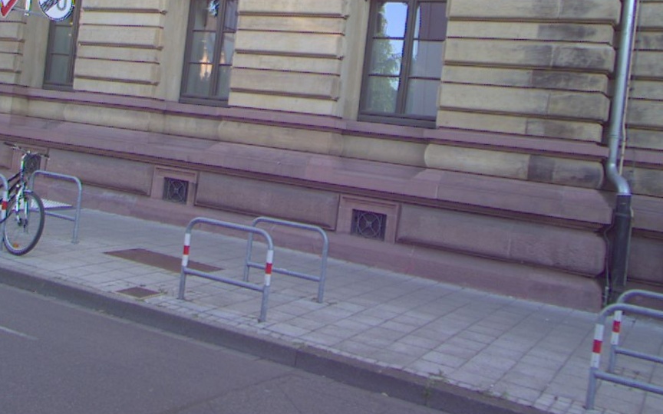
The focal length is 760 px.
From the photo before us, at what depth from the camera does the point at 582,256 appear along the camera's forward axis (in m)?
8.61

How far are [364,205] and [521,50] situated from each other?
8.66ft

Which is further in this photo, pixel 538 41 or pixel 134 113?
pixel 134 113

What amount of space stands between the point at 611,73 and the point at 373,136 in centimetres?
300

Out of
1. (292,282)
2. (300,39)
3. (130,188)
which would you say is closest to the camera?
(292,282)

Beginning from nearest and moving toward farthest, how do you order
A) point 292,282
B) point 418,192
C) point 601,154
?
point 292,282
point 601,154
point 418,192

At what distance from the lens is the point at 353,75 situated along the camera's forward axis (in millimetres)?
10381

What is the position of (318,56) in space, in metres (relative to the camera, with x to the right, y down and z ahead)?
(-0.20, -1.97, 10.14)

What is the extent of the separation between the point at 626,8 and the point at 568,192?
2.14m

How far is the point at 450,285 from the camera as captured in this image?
918cm

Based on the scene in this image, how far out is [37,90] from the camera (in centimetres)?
1309

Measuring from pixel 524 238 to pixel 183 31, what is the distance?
6.12 metres

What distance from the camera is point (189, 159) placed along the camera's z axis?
10.8 m

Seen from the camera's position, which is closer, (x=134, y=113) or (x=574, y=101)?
(x=574, y=101)

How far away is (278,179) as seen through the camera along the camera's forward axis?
10.3m

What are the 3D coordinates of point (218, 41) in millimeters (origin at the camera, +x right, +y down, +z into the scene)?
(-2170, -3046, 14169)

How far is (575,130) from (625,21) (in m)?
1.33

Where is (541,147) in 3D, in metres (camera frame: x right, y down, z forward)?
(2.37, -0.66, 8.87)

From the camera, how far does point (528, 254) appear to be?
348 inches

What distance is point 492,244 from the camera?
9.03m

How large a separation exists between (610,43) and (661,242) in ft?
7.17

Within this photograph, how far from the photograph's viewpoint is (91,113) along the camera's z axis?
11.9m

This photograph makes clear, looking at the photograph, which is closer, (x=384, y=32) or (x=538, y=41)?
(x=538, y=41)
